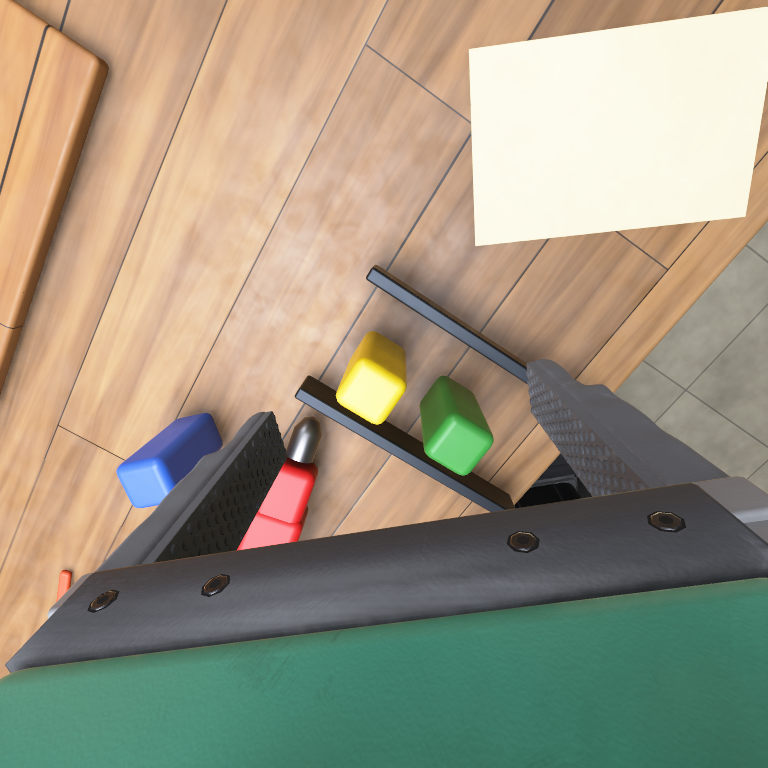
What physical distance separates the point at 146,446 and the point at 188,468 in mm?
52

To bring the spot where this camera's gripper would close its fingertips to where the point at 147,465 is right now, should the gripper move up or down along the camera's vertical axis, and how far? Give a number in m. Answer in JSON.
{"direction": "down", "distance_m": 0.069}

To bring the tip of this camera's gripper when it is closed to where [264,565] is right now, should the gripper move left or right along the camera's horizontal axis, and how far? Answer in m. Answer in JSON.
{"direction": "left", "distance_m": 0.028}

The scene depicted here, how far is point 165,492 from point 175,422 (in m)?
0.116

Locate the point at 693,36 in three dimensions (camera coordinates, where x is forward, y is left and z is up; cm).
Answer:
(39.0, -28.8, 32.3)

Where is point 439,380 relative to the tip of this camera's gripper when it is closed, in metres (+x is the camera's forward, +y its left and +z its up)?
(0.306, -0.058, 0.016)

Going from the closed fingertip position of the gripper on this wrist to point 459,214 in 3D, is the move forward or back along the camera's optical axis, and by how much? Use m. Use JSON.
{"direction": "forward", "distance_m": 0.265}

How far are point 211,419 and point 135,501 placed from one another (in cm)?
12.9

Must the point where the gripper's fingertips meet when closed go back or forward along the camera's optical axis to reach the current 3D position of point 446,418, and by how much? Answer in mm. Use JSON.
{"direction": "forward", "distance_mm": 211}

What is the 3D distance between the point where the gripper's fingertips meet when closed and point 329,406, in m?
0.300

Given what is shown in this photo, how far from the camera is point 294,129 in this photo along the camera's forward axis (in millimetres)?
430

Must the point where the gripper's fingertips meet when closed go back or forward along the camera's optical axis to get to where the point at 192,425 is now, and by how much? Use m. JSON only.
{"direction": "forward", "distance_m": 0.310}

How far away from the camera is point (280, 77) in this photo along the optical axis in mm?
416

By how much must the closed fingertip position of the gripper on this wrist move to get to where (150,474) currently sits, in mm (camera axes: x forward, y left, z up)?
(236, 241, -78)

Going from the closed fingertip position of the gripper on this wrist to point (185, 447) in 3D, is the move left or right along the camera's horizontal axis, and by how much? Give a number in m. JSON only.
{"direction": "left", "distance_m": 0.226}

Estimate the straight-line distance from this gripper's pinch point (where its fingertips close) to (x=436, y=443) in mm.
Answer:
222

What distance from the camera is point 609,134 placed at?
41.9 centimetres

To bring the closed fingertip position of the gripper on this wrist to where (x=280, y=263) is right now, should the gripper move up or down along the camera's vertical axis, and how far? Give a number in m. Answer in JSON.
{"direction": "up", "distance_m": 0.148}

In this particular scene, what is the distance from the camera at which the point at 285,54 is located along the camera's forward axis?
0.409 meters

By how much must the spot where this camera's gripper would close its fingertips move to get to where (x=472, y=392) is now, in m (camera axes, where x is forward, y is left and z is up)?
(0.332, -0.102, 0.002)
